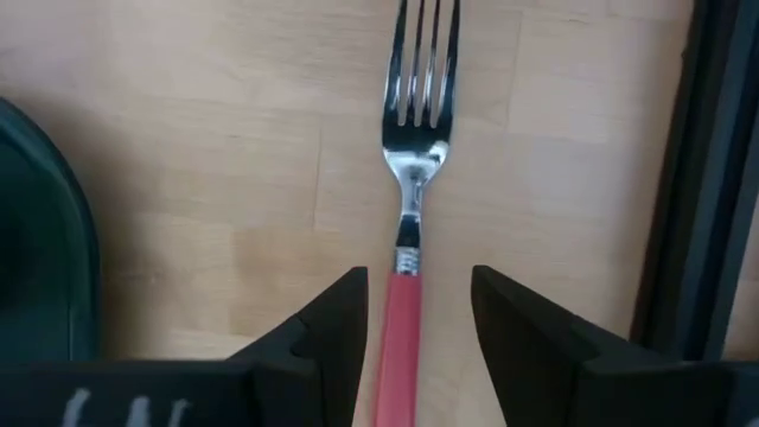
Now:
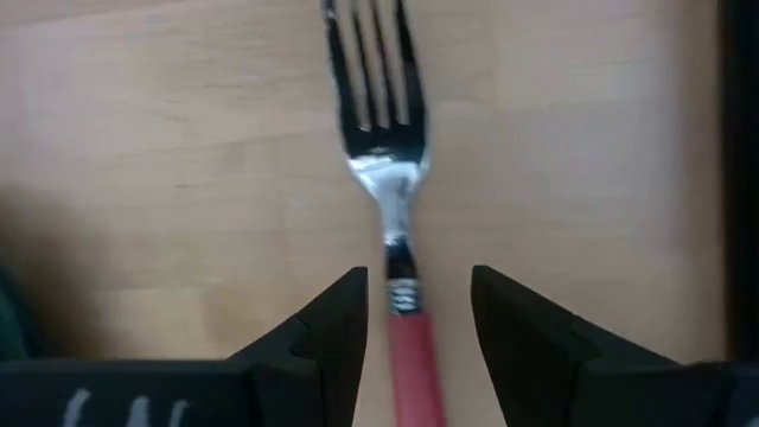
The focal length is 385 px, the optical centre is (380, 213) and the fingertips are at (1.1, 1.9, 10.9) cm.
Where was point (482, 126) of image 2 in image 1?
[492, 141]
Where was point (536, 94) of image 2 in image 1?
[538, 126]
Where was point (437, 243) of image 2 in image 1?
[440, 224]
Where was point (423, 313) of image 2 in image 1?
[420, 276]
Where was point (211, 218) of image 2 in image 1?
[255, 170]
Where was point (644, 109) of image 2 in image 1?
[611, 154]
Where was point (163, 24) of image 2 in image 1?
out of view
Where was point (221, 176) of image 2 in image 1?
[270, 136]
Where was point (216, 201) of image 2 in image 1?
[262, 156]
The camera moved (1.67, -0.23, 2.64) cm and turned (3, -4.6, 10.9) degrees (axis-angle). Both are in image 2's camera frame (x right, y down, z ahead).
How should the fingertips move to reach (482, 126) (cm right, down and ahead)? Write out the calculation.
Same point in image 1: (492, 141)
Lens distortion: small
With the camera's turn undone = (492, 141) rotated by (-3, 4.6, -10.9) degrees = (511, 137)
Parallax in x = 511 − 482 = 29 px
Pixels from centre = 511 − 380 = 131 px
Depth = (focal length × move right − pixels from centre × move ahead) / parallax = (385 × 1.67 − 131 × 2.64) / 29 = (642.95 − 345.84) / 29 = 297.11 / 29 = 10.2 cm
Right of the camera = (x − centre x) × depth / focal length = (482 − 380) × 10.2 / 385 = 2.7 cm
Down from the camera = (y − centre y) × depth / focal length = (126 − 213) × 10.2 / 385 = -2.3 cm
From the fingertips = (right, down, depth) − fingertips = (2.7, -2.3, 10.2) − (1.1, 1.9, 10.9) = (1.6, -4.2, -0.7) cm
Between the fingers? no
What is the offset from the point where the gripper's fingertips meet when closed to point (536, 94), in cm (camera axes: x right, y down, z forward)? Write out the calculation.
Same point in image 1: (538, 126)
Lens distortion: small
With the camera's turn undone = (538, 126) rotated by (-3, 4.6, -10.9) degrees = (555, 112)
Parallax in x = 555 − 536 = 19 px
Pixels from centre = 555 − 380 = 175 px
Depth = (focal length × move right − pixels from centre × move ahead) / parallax = (385 × 1.67 − 175 × 2.64) / 19 = (642.95 − 462) / 19 = 180.95 / 19 = 9.5 cm
Right of the camera = (x − centre x) × depth / focal length = (536 − 380) × 9.5 / 385 = 3.8 cm
Down from the camera = (y − centre y) × depth / focal length = (94 − 213) × 9.5 / 385 = -2.9 cm
From the fingertips = (right, down, depth) − fingertips = (3.8, -2.9, 9.5) − (1.1, 1.9, 10.9) = (2.7, -4.8, -1.4) cm
Between the fingers? no
